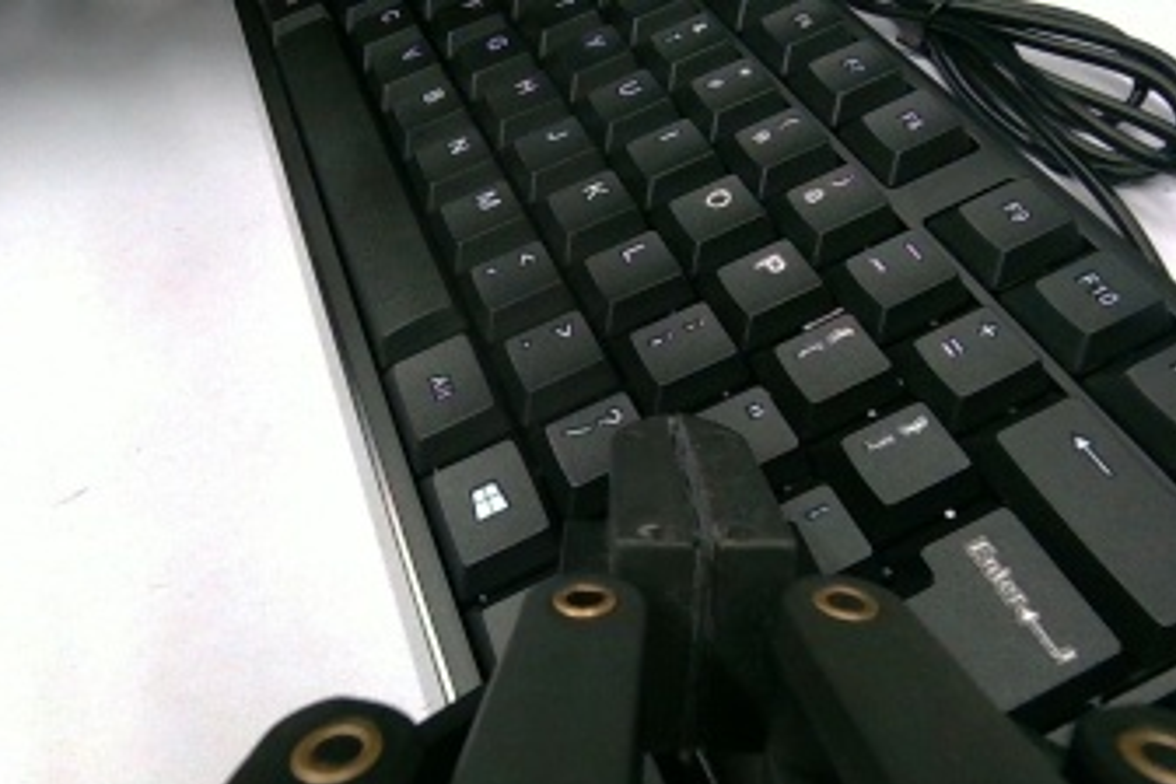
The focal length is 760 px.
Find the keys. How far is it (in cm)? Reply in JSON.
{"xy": [694, 246], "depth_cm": 13.5}
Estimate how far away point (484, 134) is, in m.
0.170
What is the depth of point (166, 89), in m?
0.220
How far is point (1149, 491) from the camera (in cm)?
10.0
